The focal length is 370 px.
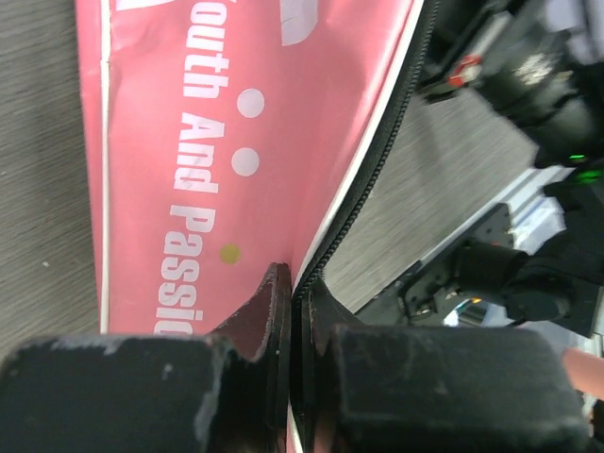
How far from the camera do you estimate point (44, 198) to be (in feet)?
0.675

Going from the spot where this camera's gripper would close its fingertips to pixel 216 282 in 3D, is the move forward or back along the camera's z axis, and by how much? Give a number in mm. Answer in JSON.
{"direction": "forward", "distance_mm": 38}

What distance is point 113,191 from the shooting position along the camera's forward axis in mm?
206

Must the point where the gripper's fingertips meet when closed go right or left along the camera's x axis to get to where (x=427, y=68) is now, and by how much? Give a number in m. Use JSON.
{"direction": "right", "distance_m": 0.083}

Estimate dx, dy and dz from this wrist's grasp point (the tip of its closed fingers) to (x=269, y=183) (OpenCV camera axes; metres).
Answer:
(-0.012, -0.039, 0.020)

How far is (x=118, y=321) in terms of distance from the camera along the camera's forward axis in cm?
21.4

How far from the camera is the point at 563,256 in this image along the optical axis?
0.312 m

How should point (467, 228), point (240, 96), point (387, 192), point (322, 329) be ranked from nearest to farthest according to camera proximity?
point (322, 329)
point (240, 96)
point (387, 192)
point (467, 228)

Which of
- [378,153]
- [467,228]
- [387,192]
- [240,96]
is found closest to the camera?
[378,153]

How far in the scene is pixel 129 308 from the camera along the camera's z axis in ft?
0.691

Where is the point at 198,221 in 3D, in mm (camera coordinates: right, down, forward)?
(-53, -4, 188)

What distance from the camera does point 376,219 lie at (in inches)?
13.69

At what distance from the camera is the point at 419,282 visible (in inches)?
15.04

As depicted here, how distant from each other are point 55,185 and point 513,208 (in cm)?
50.1

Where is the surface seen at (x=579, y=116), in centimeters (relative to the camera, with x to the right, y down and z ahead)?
(18.4, -7.4, 24.3)

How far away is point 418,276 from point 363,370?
0.372 m

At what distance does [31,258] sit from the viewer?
0.676 feet

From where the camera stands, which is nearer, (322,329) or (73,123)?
(322,329)

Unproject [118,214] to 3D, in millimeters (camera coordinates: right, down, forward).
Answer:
(-103, -8, 206)

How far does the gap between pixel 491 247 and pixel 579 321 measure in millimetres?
110

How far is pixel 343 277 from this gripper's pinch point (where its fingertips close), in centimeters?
19.3

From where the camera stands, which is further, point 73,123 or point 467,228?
point 467,228

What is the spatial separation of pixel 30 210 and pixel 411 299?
1.077ft

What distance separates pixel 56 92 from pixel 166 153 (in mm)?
75

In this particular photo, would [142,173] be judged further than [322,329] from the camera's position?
Yes

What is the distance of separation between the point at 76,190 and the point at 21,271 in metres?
0.054

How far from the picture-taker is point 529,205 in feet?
1.658
